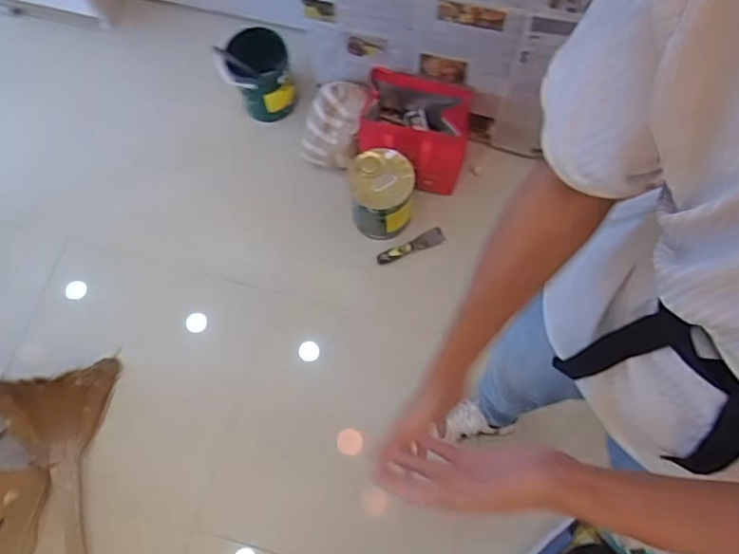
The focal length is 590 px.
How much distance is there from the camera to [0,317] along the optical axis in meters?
1.538

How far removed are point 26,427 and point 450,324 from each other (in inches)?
39.92

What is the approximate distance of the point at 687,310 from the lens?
0.414 m

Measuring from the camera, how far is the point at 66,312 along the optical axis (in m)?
1.605

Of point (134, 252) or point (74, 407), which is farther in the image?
point (134, 252)

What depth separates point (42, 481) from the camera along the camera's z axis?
4.240ft

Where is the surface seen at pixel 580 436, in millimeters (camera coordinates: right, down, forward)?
(457, 346, 1272)

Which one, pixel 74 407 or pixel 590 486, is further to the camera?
pixel 74 407

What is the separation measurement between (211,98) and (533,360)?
47.95 inches

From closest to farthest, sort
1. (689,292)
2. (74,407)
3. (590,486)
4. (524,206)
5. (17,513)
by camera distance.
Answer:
1. (689,292)
2. (590,486)
3. (524,206)
4. (17,513)
5. (74,407)

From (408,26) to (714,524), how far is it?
1093 mm

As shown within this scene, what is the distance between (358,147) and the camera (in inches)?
55.18

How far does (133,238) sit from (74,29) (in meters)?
0.635

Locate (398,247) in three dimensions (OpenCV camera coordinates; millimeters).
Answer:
(74, -77, 1507)

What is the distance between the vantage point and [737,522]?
0.426m

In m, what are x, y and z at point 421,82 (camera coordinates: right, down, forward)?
(0.122, -0.460, 1.386)

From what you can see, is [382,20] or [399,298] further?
[399,298]

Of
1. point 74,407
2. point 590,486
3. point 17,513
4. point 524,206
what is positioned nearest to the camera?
point 590,486

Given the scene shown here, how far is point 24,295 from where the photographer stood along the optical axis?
157.8cm

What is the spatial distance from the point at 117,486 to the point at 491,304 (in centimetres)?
116.7

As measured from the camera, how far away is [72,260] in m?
1.628

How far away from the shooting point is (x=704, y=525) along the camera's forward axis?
1.408ft

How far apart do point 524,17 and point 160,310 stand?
47.69 inches
